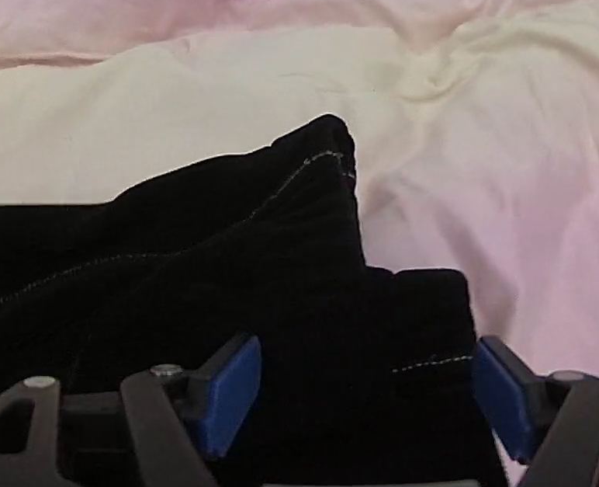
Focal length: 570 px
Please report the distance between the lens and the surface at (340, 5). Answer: 37.2 cm.
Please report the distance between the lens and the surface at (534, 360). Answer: 22.4 cm.
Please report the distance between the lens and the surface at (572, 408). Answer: 8.1 cm.
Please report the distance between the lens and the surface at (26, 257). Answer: 20.5 cm.
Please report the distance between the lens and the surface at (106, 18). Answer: 34.5 cm.
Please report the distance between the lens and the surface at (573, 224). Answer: 25.9 cm.
